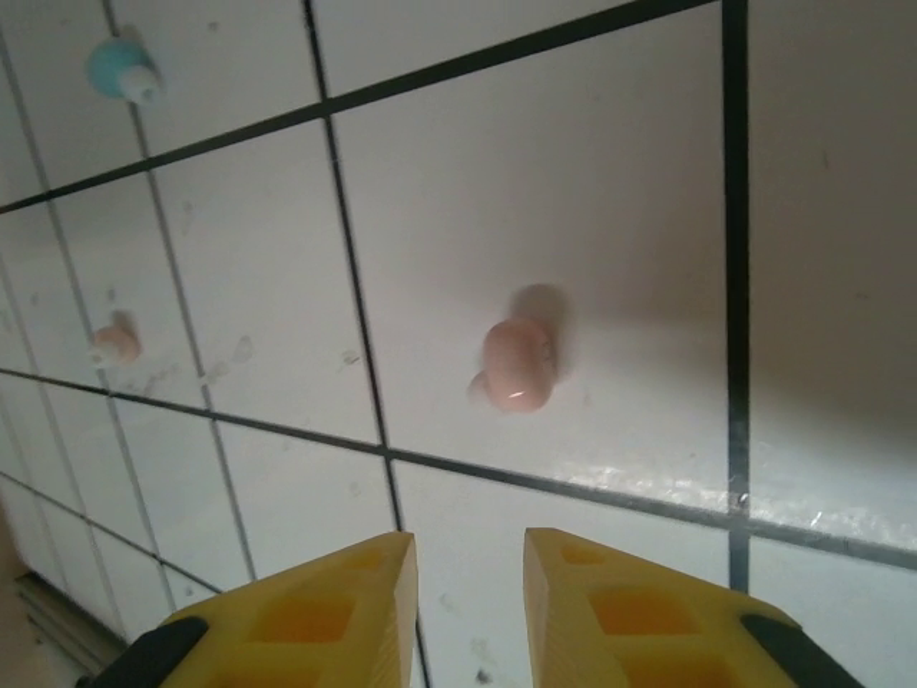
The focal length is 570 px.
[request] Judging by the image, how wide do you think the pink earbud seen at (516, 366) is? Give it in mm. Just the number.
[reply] 19
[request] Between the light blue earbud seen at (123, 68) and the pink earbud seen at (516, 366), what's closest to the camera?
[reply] pink earbud
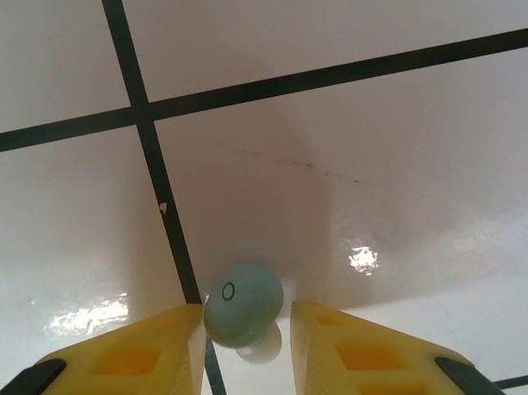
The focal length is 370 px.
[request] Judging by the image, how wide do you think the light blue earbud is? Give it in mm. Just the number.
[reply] 16
